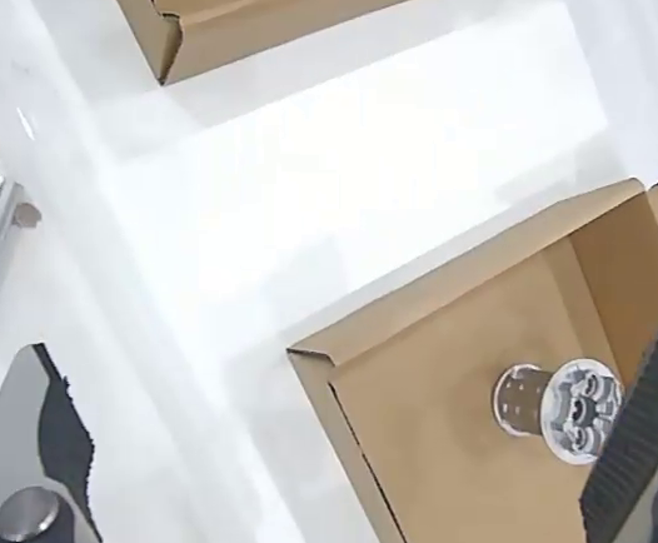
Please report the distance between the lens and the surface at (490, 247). 33.9 centimeters
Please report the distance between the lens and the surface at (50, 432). 9.9 centimeters
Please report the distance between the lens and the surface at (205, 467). 30.6 centimeters
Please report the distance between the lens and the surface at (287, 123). 32.3 centimeters
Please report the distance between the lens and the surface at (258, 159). 31.8 centimeters
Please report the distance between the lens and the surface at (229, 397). 31.1 centimeters
